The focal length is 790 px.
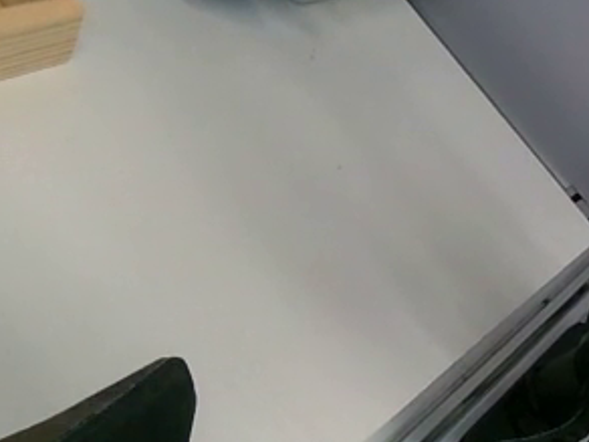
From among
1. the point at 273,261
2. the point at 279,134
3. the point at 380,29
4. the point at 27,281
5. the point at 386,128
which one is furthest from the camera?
the point at 380,29

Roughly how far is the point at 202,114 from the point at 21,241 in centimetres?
18.1

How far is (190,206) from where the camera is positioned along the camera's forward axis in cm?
58.4

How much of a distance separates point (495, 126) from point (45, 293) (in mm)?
490

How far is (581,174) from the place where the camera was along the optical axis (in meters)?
0.863

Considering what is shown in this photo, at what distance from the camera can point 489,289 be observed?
26.39 inches

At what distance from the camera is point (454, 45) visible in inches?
36.24

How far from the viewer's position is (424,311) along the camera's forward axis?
62.4 centimetres

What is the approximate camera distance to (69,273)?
1.700 feet

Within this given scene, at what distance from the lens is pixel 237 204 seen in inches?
23.75

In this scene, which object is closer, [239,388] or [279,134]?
[239,388]

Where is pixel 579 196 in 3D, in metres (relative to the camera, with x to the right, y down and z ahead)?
(0.321, -0.029, 0.854)

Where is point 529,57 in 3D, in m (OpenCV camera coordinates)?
(0.261, -0.183, 0.861)

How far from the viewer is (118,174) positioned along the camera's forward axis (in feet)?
1.884

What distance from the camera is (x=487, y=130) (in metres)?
0.796

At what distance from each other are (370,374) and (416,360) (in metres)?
0.046

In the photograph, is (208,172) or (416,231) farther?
(416,231)

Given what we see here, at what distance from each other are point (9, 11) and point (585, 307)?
526 millimetres

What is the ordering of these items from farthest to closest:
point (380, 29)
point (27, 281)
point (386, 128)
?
1. point (380, 29)
2. point (386, 128)
3. point (27, 281)

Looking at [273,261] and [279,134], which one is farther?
[279,134]

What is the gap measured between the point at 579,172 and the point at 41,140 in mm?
573

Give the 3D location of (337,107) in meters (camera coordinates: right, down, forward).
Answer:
(0.040, -0.100, 0.713)

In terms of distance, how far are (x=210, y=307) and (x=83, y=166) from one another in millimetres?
128
